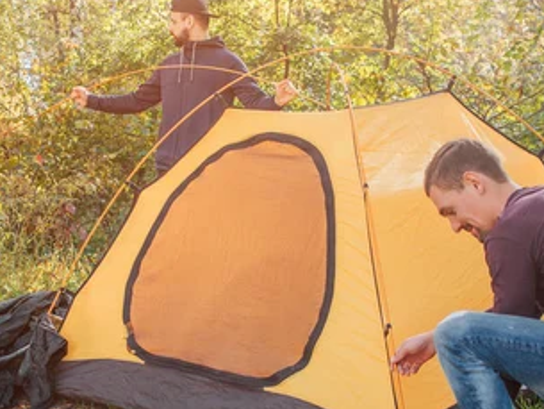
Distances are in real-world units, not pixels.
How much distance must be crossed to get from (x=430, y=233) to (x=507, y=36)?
4827 millimetres

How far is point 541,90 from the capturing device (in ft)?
21.7

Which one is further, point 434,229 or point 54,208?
point 54,208

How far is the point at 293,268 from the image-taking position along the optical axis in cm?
367

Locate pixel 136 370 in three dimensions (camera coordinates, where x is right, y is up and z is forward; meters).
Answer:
(-0.63, -0.77, 3.76)

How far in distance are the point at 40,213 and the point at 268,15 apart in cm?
387

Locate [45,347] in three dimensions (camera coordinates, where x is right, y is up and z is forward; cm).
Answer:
(-110, -69, 393)

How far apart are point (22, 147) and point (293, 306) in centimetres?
532

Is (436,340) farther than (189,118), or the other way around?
(189,118)

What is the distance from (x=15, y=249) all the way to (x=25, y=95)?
83.0 inches

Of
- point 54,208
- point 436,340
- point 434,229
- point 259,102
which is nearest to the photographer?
point 436,340

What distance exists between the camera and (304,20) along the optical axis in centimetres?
988

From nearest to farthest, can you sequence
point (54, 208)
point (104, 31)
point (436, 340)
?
point (436, 340) < point (54, 208) < point (104, 31)

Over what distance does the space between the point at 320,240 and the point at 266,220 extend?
0.31m

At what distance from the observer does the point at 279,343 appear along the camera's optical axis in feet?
11.7

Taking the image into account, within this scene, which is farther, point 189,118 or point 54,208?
point 54,208

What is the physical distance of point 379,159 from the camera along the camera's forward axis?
3.47 m

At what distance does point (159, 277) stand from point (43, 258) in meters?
3.50

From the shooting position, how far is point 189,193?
13.0 ft

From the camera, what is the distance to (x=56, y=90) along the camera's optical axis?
8778mm

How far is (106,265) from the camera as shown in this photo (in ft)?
13.4

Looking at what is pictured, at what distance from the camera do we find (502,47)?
25.0ft

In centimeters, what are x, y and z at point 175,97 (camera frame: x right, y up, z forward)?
(-54, 60, 462)
